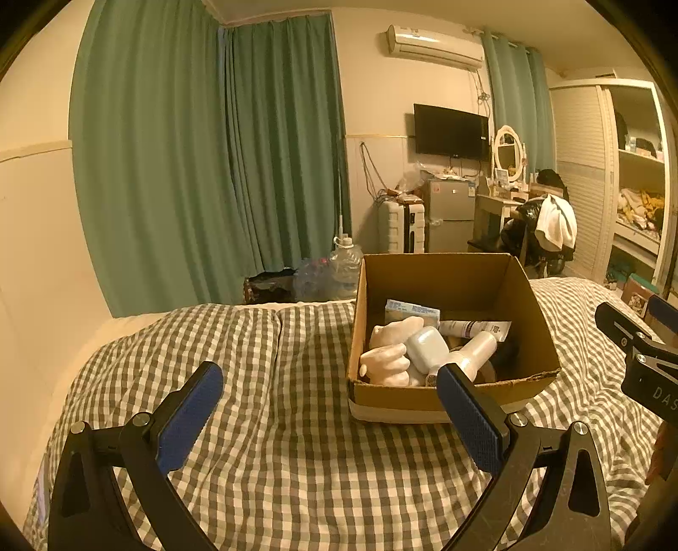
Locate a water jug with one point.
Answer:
(345, 263)

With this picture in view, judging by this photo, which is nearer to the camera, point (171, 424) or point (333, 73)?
point (171, 424)

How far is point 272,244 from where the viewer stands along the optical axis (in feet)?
7.288

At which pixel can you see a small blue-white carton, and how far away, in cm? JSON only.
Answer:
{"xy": [409, 310], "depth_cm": 32.7}

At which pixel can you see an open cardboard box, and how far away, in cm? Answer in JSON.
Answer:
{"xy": [526, 293], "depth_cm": 26.1}

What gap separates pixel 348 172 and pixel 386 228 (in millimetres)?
599

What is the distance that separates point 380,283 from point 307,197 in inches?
74.33

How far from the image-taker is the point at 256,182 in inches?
78.25

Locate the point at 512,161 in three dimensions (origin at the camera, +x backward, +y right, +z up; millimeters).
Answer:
(-1797, 1732, 1213)

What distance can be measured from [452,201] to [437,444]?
1.841m

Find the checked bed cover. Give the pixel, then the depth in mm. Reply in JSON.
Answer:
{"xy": [297, 403], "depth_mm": 304}

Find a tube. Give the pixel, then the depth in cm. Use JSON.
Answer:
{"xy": [475, 327], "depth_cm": 29.3}

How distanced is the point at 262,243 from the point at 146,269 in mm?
1390

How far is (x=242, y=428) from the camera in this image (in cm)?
26.2

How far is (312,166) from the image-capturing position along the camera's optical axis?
1.993m

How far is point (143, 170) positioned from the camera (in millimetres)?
786

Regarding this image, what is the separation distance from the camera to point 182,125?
1.052 metres

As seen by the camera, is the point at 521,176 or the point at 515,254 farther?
the point at 521,176

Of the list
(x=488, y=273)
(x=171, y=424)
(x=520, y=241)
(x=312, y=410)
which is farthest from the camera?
(x=520, y=241)

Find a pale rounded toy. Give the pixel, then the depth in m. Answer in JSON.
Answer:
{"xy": [388, 365], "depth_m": 0.252}

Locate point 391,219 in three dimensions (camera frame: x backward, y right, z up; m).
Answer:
(-1.702, 0.427, 0.478)

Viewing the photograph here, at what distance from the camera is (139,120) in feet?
2.238

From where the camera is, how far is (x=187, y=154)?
1.158 metres
